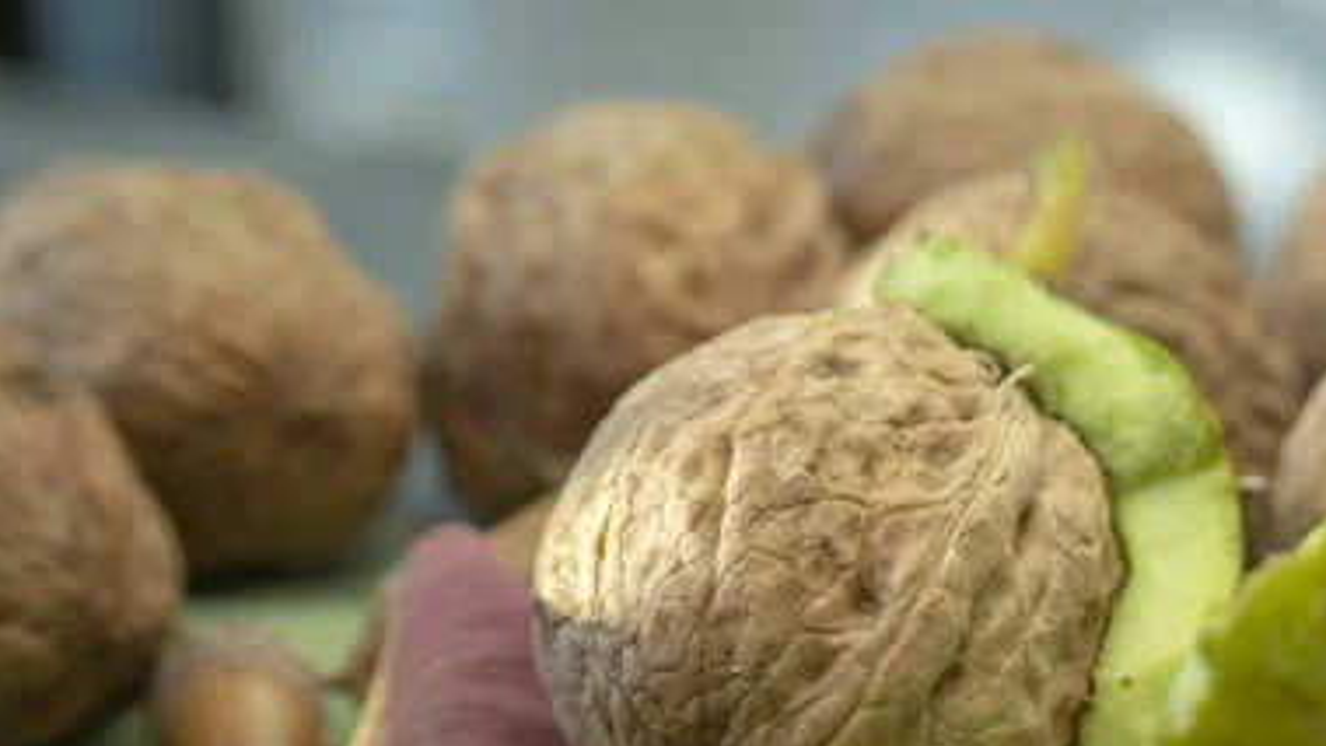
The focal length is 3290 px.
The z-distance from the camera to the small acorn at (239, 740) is 23.6 centimetres.
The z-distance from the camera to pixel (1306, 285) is 28.9 centimetres.
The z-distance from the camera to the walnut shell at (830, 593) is 18.5 centimetres.
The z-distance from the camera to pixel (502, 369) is 28.5 centimetres.
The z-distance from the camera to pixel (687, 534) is 18.4 centimetres.
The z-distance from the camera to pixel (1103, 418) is 19.7 centimetres.
